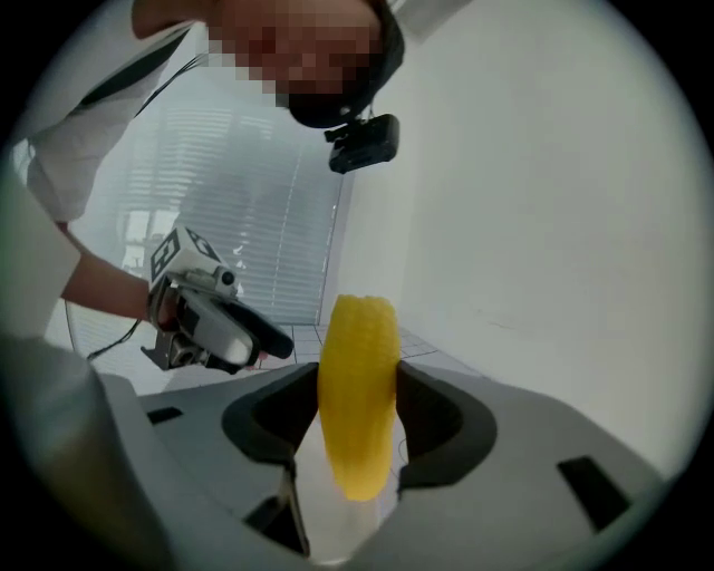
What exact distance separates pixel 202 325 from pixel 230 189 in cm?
48.1

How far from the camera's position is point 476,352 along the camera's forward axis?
0.34 meters

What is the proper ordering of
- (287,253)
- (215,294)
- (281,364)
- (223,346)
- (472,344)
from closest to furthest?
(223,346), (215,294), (281,364), (472,344), (287,253)

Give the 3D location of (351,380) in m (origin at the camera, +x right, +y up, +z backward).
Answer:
(-0.003, -0.053, -0.083)

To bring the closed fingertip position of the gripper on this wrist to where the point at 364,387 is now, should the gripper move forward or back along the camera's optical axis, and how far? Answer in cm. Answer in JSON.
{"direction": "back", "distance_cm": 2.3}

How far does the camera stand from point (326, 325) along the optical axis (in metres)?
0.52

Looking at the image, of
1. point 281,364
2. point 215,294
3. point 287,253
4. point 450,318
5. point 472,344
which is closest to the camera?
point 215,294

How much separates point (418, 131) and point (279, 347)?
0.92m

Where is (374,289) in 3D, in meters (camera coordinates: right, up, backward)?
(0.060, -0.021, -0.583)

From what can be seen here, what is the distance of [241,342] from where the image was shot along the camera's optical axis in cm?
10.0

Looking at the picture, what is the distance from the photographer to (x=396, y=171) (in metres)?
0.56

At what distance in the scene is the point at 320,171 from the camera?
474 millimetres

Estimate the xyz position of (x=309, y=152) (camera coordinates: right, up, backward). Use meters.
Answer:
(-0.152, 0.421, -0.450)

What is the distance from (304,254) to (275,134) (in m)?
0.41

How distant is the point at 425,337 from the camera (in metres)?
0.49

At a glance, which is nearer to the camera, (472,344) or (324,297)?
(472,344)

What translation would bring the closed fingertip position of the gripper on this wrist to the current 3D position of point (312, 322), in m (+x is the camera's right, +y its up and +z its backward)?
(-0.135, -0.074, -0.420)

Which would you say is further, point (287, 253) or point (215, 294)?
point (287, 253)

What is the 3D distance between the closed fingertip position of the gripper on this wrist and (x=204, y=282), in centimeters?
17.0

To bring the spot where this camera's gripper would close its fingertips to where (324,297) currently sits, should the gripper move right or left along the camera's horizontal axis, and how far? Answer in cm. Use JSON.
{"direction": "left", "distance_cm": 9.5}

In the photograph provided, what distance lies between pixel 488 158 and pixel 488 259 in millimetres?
278

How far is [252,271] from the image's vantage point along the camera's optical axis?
44.1cm

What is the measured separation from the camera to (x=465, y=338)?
1.212 ft

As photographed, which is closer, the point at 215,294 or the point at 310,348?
the point at 215,294

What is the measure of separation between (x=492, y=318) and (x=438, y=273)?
20.1cm

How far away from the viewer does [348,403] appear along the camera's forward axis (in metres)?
0.08

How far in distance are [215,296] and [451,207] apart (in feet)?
1.89
